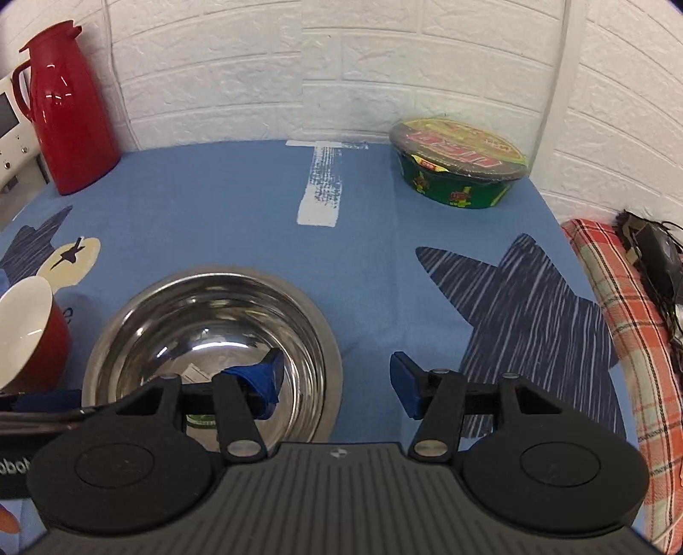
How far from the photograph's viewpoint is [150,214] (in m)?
0.309

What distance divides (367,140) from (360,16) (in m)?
0.184

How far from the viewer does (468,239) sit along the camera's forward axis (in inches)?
11.03

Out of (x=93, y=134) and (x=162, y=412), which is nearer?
(x=162, y=412)

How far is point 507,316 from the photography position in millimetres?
219

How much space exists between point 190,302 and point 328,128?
339mm

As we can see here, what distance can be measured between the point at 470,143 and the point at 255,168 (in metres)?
0.261

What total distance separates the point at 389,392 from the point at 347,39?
39.7 centimetres

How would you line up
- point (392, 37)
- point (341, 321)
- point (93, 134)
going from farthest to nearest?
point (93, 134) → point (392, 37) → point (341, 321)

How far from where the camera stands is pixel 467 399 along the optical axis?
0.083 m

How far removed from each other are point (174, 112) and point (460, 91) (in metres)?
0.428

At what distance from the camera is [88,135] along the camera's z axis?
346mm

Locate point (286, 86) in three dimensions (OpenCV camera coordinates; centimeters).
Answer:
(-7.4, -26.4, 37.6)

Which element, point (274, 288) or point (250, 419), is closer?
point (250, 419)

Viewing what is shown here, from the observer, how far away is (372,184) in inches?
13.47

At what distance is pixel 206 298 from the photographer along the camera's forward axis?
184 mm

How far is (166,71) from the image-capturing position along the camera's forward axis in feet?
1.161

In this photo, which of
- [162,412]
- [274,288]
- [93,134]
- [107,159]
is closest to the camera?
[162,412]

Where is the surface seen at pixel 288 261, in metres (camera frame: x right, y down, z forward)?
(-0.042, -0.014, 0.258)

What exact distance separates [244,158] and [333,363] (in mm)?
342

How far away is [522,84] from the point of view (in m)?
0.322

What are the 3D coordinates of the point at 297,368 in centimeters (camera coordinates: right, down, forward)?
(-2.2, 4.6, 15.6)

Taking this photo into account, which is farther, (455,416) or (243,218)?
(243,218)
